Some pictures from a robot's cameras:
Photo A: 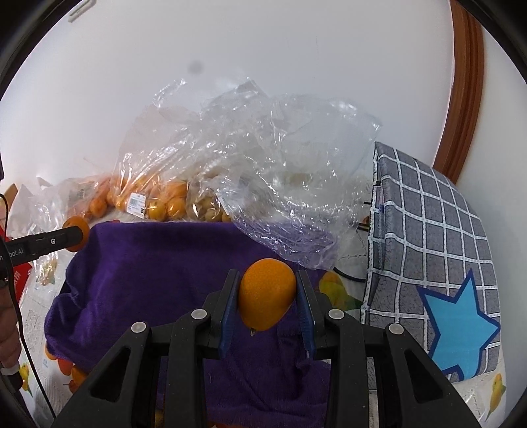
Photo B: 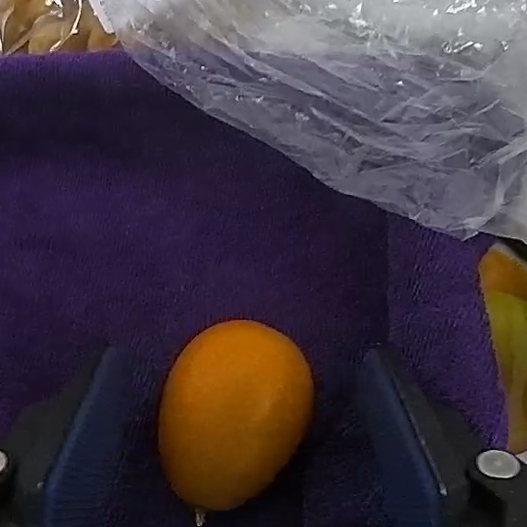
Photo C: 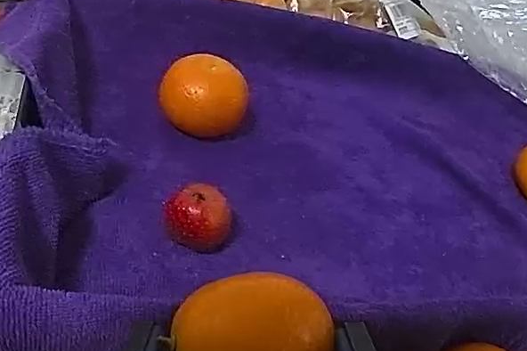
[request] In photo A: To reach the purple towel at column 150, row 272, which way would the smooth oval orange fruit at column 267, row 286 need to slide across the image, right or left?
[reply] left
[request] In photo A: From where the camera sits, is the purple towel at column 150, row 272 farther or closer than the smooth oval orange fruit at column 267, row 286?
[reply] farther
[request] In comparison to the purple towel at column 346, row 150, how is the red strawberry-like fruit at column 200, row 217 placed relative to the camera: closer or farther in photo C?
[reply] closer
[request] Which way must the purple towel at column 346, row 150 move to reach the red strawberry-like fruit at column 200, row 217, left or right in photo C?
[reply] left
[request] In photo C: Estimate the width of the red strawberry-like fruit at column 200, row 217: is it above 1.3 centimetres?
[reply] Yes.
